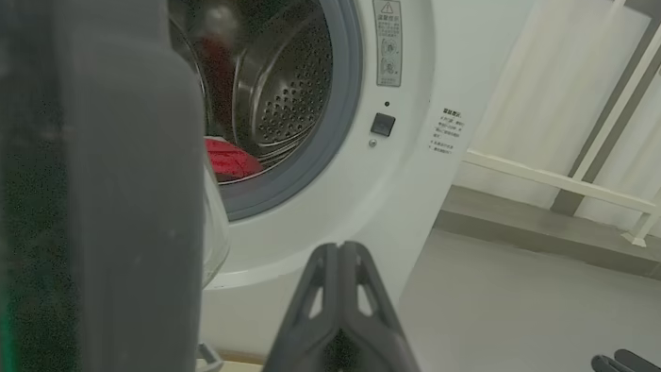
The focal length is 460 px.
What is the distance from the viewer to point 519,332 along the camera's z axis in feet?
3.46

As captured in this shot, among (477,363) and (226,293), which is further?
(477,363)

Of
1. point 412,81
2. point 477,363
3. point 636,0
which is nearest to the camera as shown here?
point 412,81

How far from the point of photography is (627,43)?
53.86 inches

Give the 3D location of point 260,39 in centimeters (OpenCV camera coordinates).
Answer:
(-10.5, -22.1, 69.3)

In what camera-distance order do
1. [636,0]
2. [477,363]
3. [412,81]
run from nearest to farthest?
[412,81] < [477,363] < [636,0]

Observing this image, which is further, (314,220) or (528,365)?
(528,365)

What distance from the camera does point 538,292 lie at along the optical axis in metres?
1.25

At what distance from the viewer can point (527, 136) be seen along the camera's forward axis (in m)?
1.48

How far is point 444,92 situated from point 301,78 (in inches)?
12.86

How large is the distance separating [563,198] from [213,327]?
1.51 m

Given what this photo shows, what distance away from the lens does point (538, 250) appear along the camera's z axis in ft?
4.84

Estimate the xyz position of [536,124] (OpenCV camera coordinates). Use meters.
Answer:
(0.657, -0.196, 1.459)

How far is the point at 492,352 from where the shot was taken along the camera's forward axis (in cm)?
96.9

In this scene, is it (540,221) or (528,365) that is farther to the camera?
(540,221)

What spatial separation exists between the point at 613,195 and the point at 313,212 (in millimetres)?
1461

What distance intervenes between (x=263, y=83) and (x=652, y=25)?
128.3 centimetres

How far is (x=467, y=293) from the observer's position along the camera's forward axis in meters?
1.13

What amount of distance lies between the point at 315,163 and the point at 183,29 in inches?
13.61

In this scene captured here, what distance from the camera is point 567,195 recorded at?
166.6cm

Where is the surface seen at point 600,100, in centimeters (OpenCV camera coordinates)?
(86.1, -27.2, 144.4)

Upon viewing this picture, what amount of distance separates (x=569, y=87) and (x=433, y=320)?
2.914 feet

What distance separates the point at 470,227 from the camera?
4.643ft
